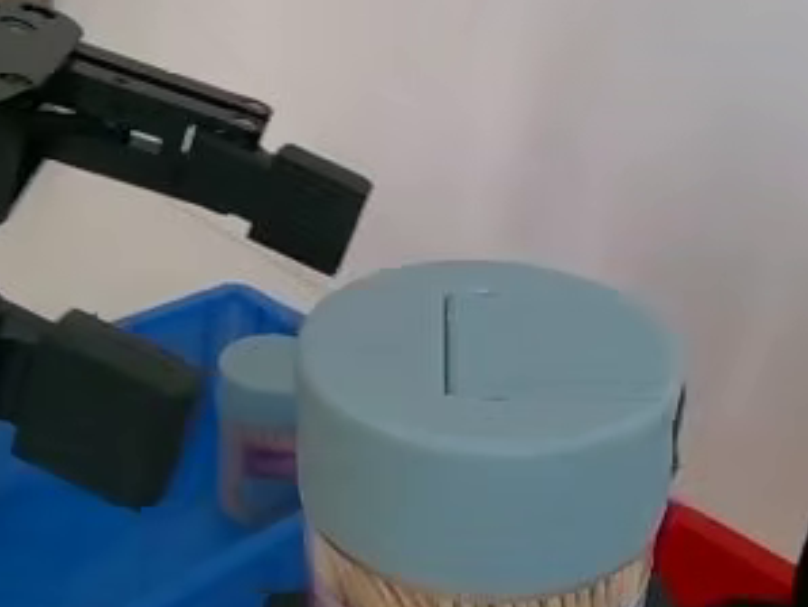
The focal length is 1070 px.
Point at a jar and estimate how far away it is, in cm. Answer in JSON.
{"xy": [489, 405], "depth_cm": 11.1}
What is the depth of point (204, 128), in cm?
20.0
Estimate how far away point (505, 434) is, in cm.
10.6
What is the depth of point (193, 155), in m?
0.201
